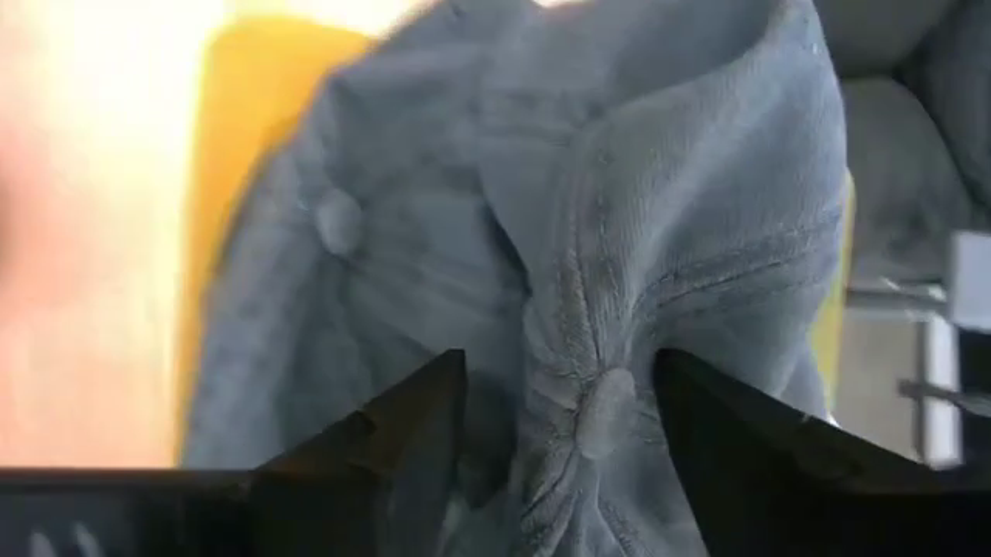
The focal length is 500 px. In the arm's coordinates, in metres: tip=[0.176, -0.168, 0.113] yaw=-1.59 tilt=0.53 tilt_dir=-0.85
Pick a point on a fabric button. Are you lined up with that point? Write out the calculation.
Fabric button: pixel (609, 410)
Going straight down, the gripper lands at: (546, 371)
Offset right in the image ≈ 0.002 m
Offset up in the image ≈ -0.005 m
Image right, in the arm's axes = (cos(yaw), sin(yaw)) = (cos(-1.59), sin(-1.59)) = (-0.019, -1.000)
Image up, in the arm's axes = (-sin(yaw), cos(yaw)) = (1.000, -0.019)
Move = offset right × image right + offset up × image up = 0.002 × (-0.019, -1.000) + (-0.005) × (1.000, -0.019) = (-0.005, -0.002) m
New position = tip + move = (0.176, -0.168) + (-0.005, -0.002) = (0.171, -0.170) m
Distance to move = √((-0.005)² + (-0.002)²) = 0.005 m
Lined up (within 0.02 m)? 0.005 < 0.02, so yes
